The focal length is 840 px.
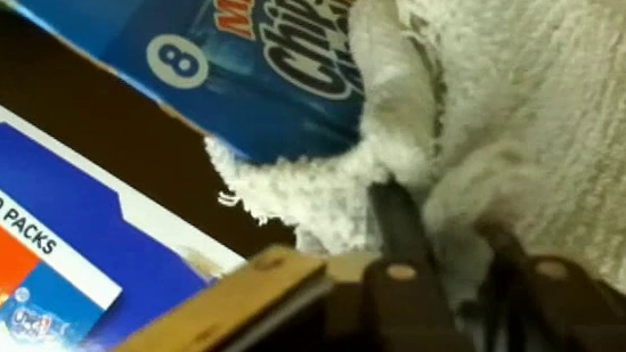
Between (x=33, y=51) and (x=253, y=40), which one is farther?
(x=33, y=51)

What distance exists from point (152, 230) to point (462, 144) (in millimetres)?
136

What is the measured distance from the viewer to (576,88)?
0.566 feet

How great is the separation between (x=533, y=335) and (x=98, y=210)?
0.590 feet

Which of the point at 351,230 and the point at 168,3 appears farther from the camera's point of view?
the point at 168,3

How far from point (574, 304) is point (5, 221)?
19.9cm

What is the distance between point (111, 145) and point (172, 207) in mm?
32

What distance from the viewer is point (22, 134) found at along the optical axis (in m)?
0.27

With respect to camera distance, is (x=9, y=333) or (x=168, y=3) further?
(x=9, y=333)

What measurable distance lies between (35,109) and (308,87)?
12.5 cm

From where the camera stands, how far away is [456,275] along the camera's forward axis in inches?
6.02

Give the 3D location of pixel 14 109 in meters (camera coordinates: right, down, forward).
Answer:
(-0.098, -0.022, 0.272)

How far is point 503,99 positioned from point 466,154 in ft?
0.05

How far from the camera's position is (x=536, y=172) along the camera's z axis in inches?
6.39

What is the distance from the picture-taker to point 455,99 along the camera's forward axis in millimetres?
165

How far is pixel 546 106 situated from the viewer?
16.8 cm

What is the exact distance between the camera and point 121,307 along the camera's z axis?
26.6cm

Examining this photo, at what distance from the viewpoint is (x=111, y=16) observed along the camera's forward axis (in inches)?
6.94

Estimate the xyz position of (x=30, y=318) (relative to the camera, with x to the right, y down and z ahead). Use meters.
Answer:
(-0.089, 0.045, 0.263)

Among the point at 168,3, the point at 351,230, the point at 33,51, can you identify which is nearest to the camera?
the point at 351,230

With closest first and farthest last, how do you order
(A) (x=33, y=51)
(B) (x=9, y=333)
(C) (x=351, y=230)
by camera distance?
(C) (x=351, y=230), (B) (x=9, y=333), (A) (x=33, y=51)

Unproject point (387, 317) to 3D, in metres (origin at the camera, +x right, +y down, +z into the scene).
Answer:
(0.010, 0.019, 0.112)

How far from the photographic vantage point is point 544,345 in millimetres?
115
